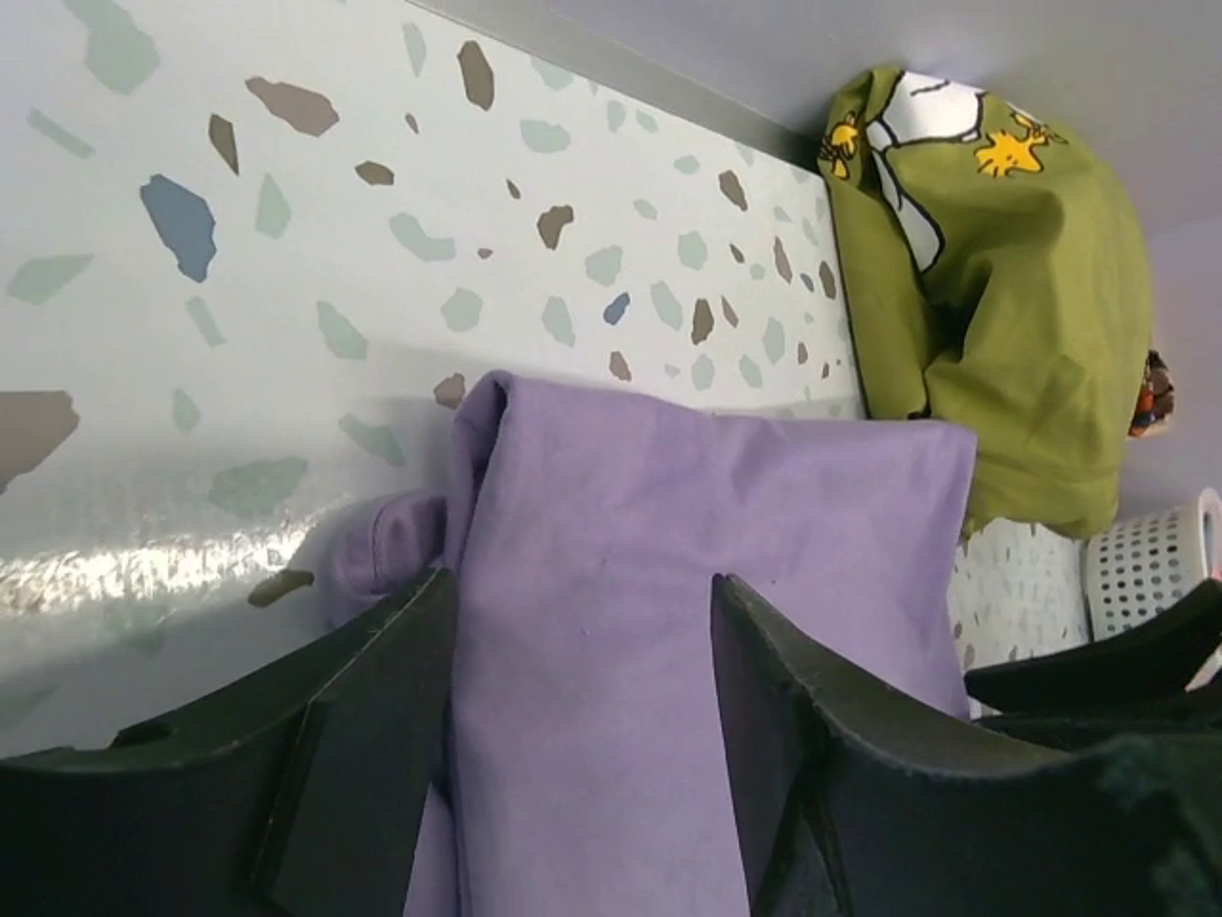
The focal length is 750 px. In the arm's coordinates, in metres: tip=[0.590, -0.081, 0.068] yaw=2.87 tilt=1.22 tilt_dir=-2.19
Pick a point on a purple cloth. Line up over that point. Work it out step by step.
Purple cloth: at (600, 505)
Where the gripper would land: (487, 595)
Offset right in the image ~ 0.036 m
Offset up in the image ~ 0.026 m
Image right, in the arm's axes = (cos(yaw), sin(yaw)) = (cos(2.87), sin(2.87)) = (-0.963, 0.268)
Image up, in the arm's axes = (-sin(yaw), cos(yaw)) = (-0.268, -0.963)
Move = offset right * image right + offset up * image up = 0.036 * (-0.963, 0.268) + 0.026 * (-0.268, -0.963) = (-0.042, -0.015) m
New position = tip + move = (0.590, -0.081) + (-0.042, -0.015) = (0.548, -0.096) m
Distance to move = sqrt((-0.042)**2 + (-0.015)**2) = 0.045 m
Lined up before moving (within 0.02 m)? 0.045 >= 0.02, so no
